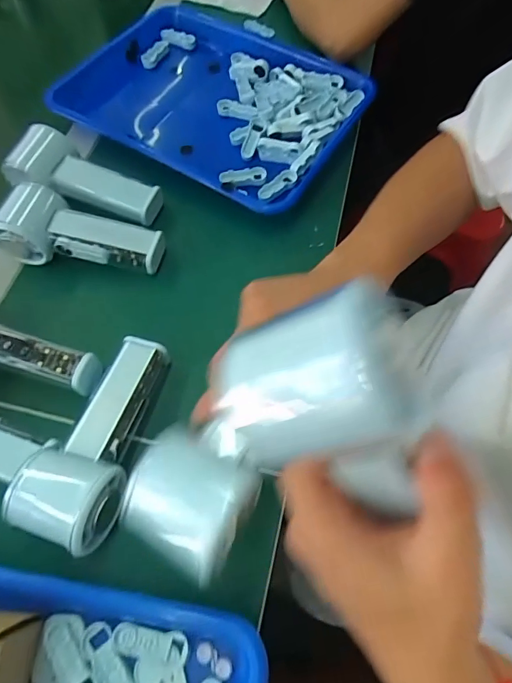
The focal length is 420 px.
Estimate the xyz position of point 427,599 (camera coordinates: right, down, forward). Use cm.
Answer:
(6.2, 9.2, 15.3)

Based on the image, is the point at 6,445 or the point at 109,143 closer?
the point at 6,445

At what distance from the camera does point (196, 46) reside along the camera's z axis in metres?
0.528

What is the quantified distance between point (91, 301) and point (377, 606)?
0.360m

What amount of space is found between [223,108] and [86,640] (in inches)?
20.39

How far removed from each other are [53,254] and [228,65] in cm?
33.7

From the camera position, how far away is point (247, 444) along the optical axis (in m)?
0.152

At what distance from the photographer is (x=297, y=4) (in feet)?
1.906

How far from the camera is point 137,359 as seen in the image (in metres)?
0.344

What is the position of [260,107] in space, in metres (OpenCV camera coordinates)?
(0.006, -0.280, 0.483)

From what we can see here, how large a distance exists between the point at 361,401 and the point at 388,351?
0.063 ft

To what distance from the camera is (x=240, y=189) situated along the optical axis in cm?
43.2

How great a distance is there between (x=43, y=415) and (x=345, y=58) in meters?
0.546

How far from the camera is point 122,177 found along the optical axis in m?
0.406

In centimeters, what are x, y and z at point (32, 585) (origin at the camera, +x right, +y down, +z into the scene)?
(-14.2, 15.5, 28.0)

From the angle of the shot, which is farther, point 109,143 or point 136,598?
point 109,143

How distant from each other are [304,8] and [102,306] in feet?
1.750

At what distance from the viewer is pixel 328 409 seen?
0.138 m

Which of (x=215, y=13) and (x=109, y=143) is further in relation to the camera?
(x=215, y=13)

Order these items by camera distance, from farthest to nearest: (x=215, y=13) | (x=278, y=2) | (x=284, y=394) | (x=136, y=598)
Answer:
1. (x=278, y=2)
2. (x=215, y=13)
3. (x=136, y=598)
4. (x=284, y=394)

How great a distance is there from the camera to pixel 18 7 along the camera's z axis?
672mm

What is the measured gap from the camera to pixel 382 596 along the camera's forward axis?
16.0 cm

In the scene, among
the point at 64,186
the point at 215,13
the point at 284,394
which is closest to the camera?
the point at 284,394
